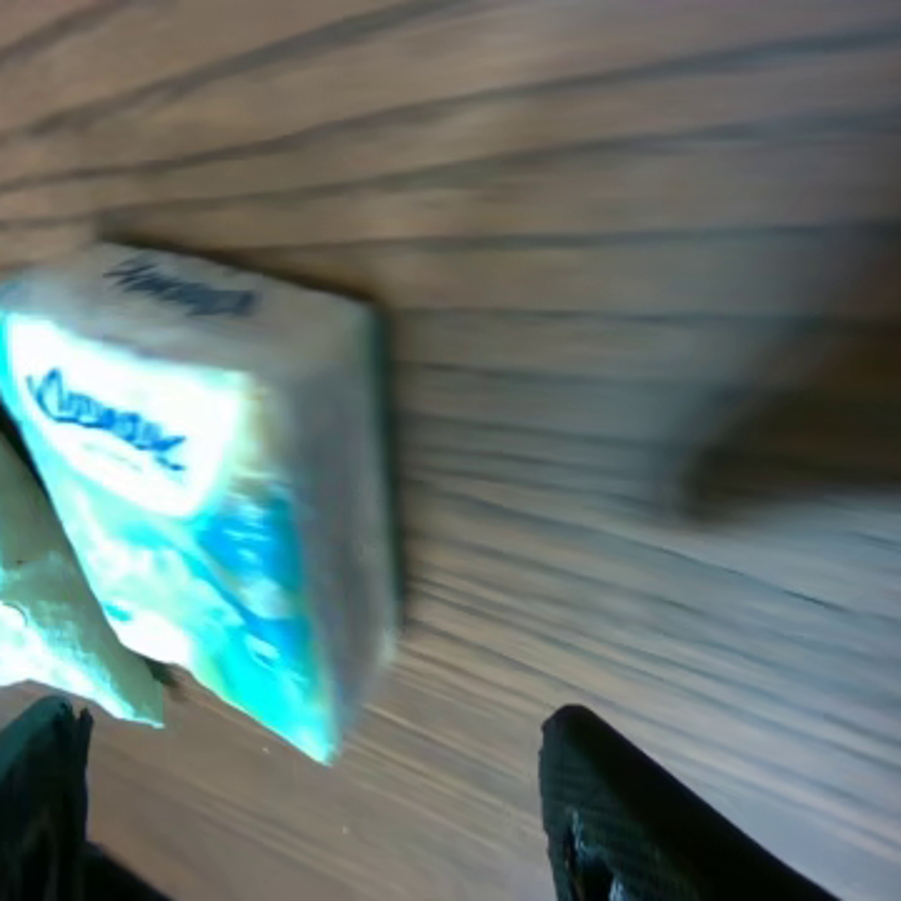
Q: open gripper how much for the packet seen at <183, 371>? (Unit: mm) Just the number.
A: 52
